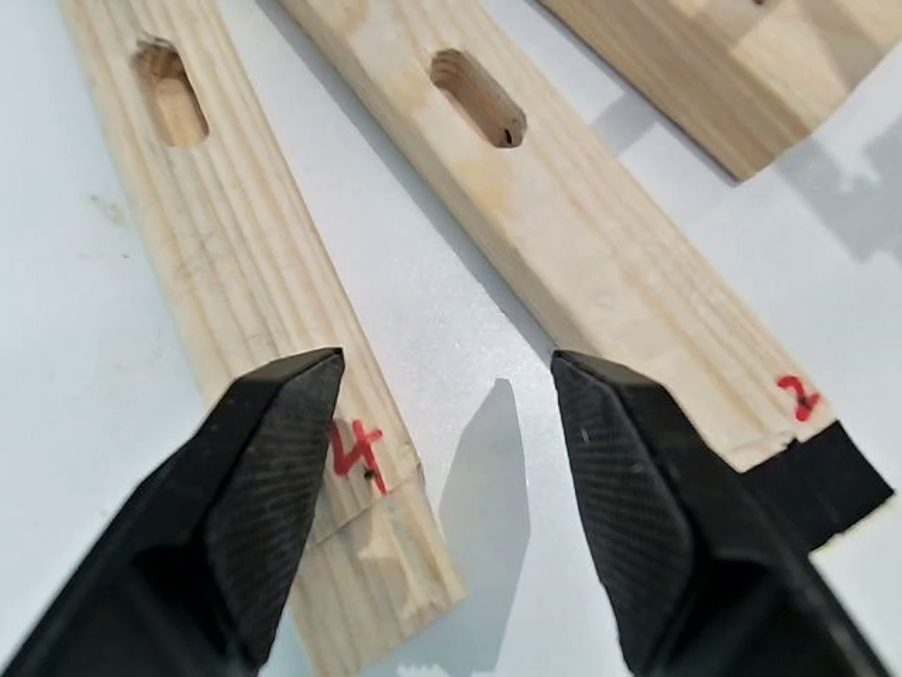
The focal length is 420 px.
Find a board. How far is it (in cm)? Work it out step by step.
Position in the image: (243, 264)
Edges: (185, 346), (339, 283)
Span in the image = √((339 - 185)² + (346 - 283)²) = 166 px
Real span ≈ 4.2 cm
Distance = focal length · real span / span in the image = 420 · 4.2 / 166 = 10.6 cm
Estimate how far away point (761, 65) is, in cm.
11.9
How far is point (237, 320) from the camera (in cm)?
11.3
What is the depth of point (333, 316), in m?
0.12
